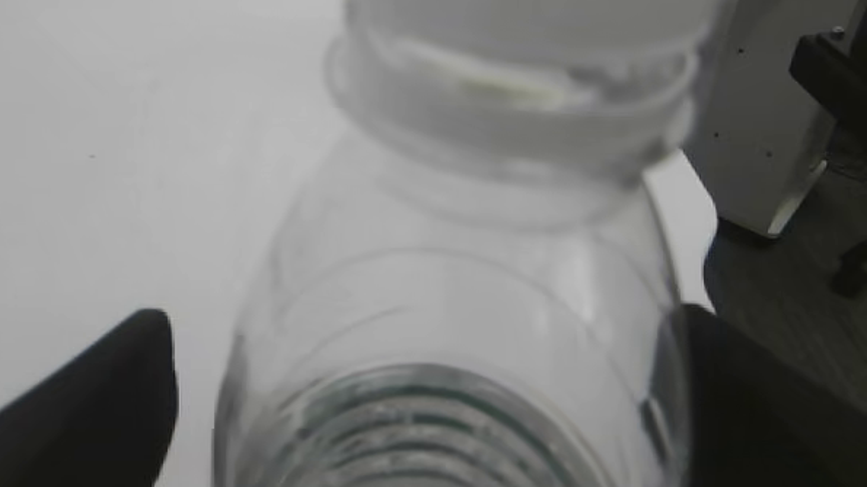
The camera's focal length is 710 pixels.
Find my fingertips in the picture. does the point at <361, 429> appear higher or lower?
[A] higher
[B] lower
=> B
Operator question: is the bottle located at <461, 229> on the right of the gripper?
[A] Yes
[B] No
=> A
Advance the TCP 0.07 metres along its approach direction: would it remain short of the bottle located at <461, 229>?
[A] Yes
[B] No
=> A
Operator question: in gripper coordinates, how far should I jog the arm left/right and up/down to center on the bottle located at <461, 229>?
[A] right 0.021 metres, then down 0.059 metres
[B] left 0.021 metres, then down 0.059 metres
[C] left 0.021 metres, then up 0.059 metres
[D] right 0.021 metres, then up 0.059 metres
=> A
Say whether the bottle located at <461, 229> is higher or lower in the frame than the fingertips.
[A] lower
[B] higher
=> B
